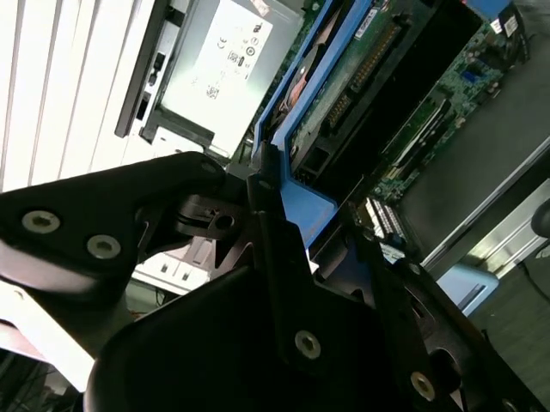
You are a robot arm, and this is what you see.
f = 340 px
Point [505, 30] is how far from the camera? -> The distance from the camera to point [505, 30] is 319 mm.
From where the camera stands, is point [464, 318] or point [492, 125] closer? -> Measured from the camera, the closer of point [464, 318] and point [492, 125] is point [464, 318].
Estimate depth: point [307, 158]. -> Along the camera's viewing axis, point [307, 158] is 140 mm out.
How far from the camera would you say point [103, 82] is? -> The depth at point [103, 82] is 436 mm.
